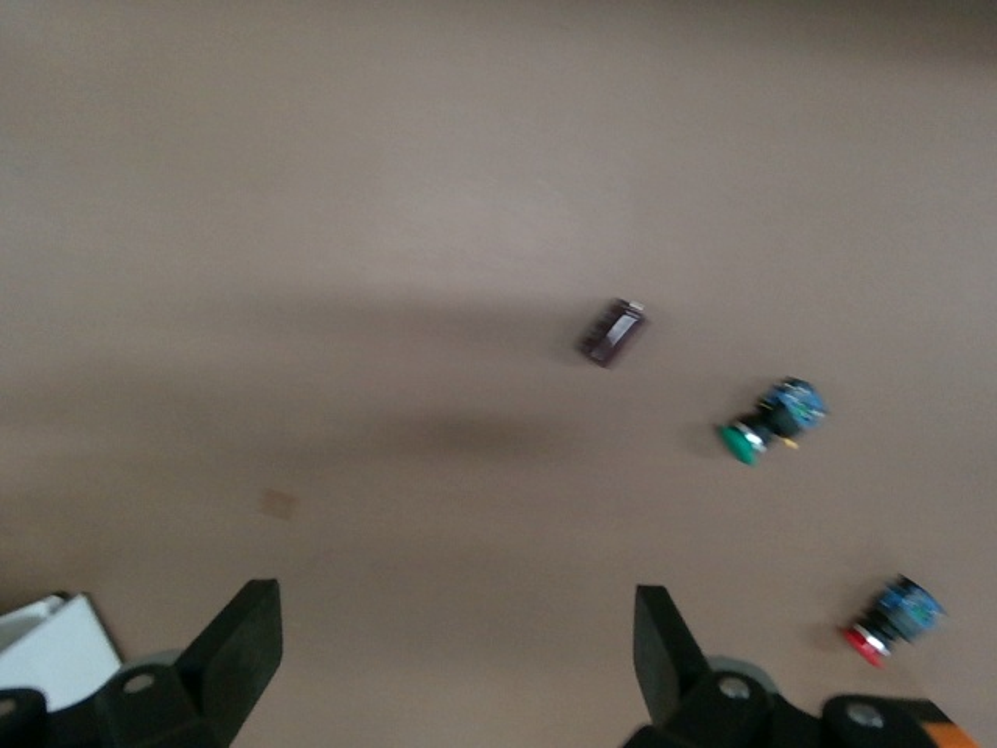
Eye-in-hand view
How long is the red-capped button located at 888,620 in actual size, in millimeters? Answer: I'd guess 77 millimeters.
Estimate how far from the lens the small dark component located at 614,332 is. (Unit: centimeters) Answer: Somewhere near 47.2 centimeters.
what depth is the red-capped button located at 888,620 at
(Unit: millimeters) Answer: I'd estimate 524 millimeters.
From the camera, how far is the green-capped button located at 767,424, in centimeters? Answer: The green-capped button located at 767,424 sits about 48.8 centimeters away.
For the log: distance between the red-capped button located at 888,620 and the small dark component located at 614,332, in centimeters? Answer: I'd say 35.8 centimeters.
